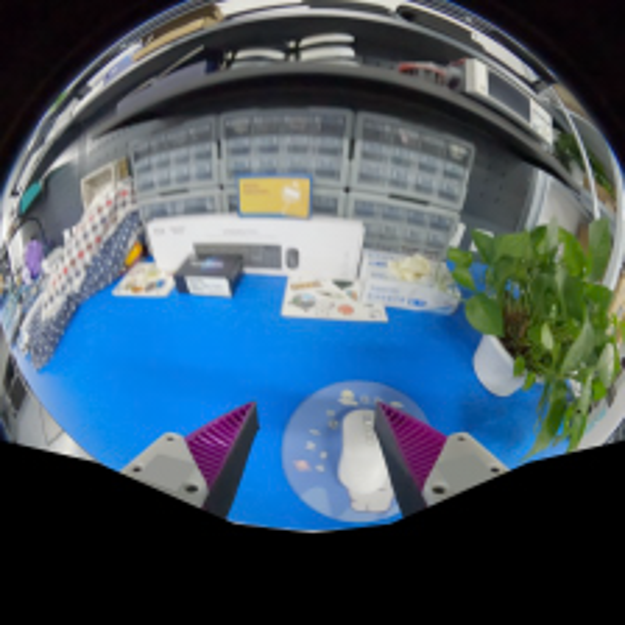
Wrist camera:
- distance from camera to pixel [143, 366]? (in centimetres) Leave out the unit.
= 34.9
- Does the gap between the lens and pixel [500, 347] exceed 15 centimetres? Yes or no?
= yes
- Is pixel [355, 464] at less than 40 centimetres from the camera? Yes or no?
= yes
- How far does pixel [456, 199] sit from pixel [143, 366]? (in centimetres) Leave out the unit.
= 74.2
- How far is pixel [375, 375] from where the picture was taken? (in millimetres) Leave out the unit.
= 375
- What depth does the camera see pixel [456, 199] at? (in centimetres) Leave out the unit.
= 45.6
